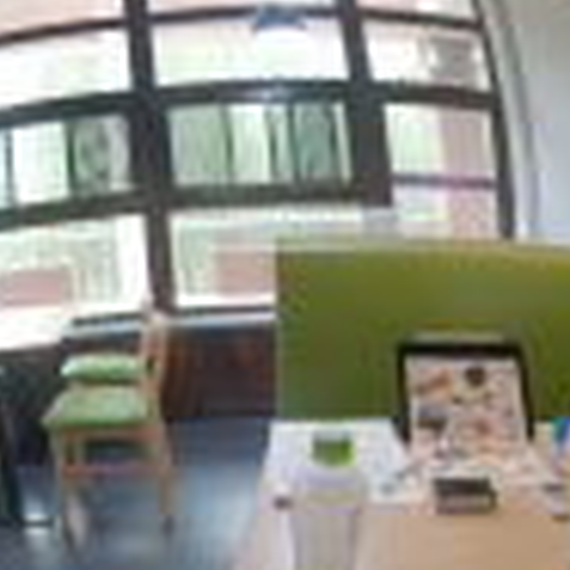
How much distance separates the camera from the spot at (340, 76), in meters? about 3.35 metres
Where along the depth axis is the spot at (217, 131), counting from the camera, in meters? about 3.28 metres
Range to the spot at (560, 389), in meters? about 1.47 metres
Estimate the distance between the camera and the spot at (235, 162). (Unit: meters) about 3.31 metres
